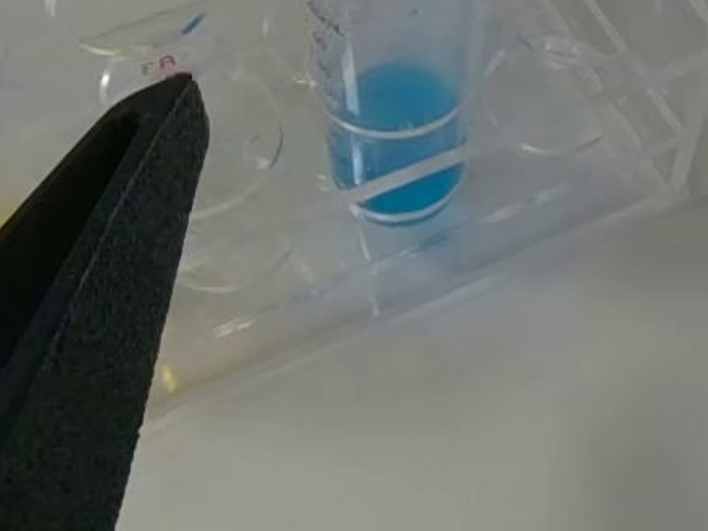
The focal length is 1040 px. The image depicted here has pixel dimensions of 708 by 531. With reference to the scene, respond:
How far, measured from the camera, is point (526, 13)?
278 millimetres

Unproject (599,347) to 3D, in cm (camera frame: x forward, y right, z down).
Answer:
(23.6, 5.6, 1.9)

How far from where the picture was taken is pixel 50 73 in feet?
0.933

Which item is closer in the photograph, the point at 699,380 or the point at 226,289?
the point at 699,380

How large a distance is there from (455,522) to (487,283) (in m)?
0.055

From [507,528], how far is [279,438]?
0.052 m

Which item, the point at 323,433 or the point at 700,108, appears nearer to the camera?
the point at 323,433

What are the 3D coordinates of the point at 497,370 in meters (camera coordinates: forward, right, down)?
(0.236, 0.033, 0.023)

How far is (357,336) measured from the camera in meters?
0.244

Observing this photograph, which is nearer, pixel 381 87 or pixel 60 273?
pixel 60 273

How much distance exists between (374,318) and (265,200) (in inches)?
1.64

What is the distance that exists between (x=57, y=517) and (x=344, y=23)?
9.9 cm

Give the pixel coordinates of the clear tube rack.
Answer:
[636, 97]

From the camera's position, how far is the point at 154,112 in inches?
4.39

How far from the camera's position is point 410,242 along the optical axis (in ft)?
0.824

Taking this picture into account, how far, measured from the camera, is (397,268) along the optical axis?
24.9 cm

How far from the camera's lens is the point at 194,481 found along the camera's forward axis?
0.234m

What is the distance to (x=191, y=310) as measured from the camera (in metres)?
0.250
